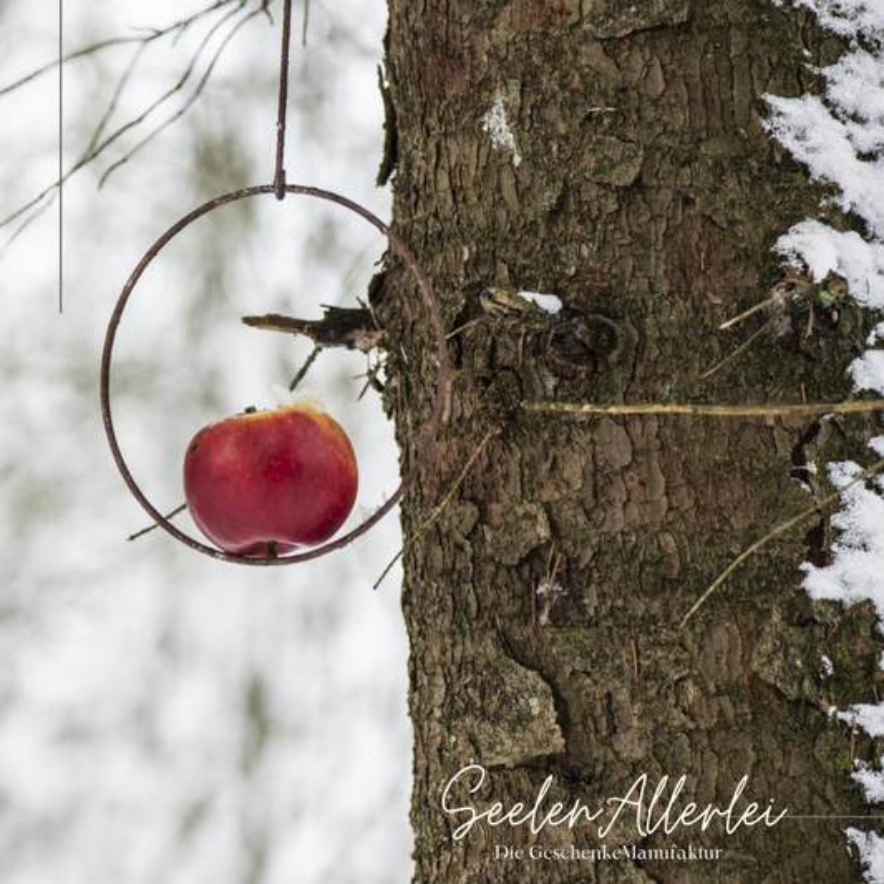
- 3D dist the bare twig at (x=442, y=503) to the spot at (x=667, y=437): 11.4 centimetres
- the bare twig at (x=442, y=503) distance to camera: 71.9 centimetres
- measured depth of the red apple at (x=271, y=480): 65.4 centimetres
- the spot at (x=637, y=199) z distance from camera: 68.2 centimetres
- measured distance the red apple at (x=271, y=480) to the spot at (x=256, y=500): 1.1 centimetres
- distance camera to the spot at (x=256, y=500): 65.3 centimetres
- range to the spot at (x=848, y=629): 66.6 centimetres
